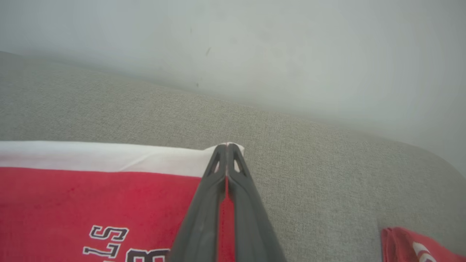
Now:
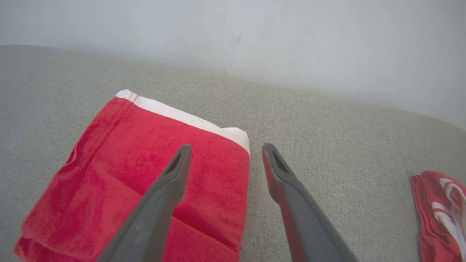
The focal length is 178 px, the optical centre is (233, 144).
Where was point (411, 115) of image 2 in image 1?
[391, 145]
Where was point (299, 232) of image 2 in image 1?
on the gripper
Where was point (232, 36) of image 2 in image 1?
[199, 46]
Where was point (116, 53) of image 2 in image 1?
[80, 59]
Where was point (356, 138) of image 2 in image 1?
[321, 176]
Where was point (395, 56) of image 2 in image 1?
[376, 76]
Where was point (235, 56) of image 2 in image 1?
[204, 68]
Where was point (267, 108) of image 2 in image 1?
[222, 135]
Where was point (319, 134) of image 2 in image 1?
[278, 171]
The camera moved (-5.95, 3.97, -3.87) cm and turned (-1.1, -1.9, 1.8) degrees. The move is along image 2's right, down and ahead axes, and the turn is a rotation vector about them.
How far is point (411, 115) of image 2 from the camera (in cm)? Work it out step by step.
Match in image 1: (391, 145)
Lens distortion: too large to triangulate
Depth by eye ≈ 29.7 cm
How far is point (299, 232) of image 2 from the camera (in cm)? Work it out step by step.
Match in image 1: it moves with the camera, so can't triangulate
Depth by eye ≈ 6.2 cm
